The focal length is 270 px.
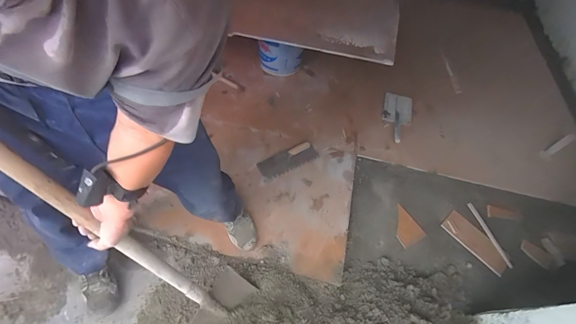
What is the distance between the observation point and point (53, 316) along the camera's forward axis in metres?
0.902

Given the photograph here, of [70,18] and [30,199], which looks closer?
[70,18]

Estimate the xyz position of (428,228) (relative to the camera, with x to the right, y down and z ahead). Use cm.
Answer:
(57.1, 27.0, 111.0)

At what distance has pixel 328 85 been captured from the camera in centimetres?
149.7

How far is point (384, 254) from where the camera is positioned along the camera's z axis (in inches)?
42.68

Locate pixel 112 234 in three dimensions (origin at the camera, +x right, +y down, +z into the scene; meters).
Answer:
(-0.338, 0.140, 0.527)

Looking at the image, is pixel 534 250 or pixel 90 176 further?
pixel 534 250

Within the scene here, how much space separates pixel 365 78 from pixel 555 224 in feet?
3.388

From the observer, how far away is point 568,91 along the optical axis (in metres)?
1.164

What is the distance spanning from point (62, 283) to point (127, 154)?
34.62 inches

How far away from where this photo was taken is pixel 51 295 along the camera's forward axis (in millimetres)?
930

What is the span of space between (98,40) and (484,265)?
1.315 meters

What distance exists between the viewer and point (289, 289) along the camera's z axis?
2.982 feet

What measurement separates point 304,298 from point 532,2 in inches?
72.48

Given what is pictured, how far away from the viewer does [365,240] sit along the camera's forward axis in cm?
111.1

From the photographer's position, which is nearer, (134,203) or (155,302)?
(134,203)

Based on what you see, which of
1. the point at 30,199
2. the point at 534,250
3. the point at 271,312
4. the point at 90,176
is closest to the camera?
the point at 90,176

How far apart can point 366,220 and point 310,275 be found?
354 mm

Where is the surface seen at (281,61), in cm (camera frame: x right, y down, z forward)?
(-3.4, -52.1, 141.3)

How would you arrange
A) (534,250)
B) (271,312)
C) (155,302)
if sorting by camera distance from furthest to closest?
(534,250) > (155,302) > (271,312)

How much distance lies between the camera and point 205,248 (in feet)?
3.270

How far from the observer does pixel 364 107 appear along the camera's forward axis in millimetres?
1403

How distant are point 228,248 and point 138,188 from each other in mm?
596
